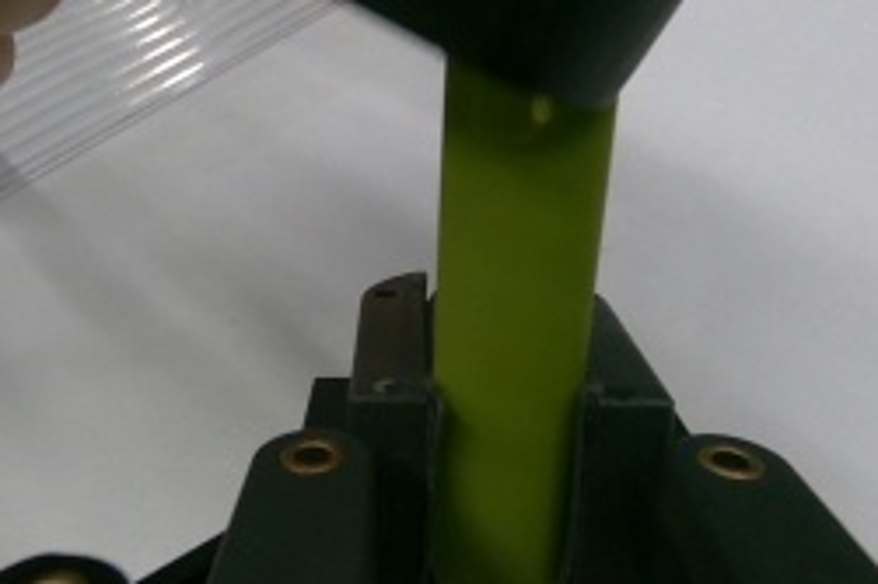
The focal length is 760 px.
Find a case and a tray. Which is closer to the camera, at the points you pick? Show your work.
Case: at (519, 298), depth ~ 7.3 cm
Tray: at (117, 68), depth ~ 28.8 cm
Comparison: 7.3 < 28.8
Closer: case
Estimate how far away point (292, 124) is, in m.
0.26
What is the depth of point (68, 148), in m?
0.26
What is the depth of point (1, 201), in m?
0.25
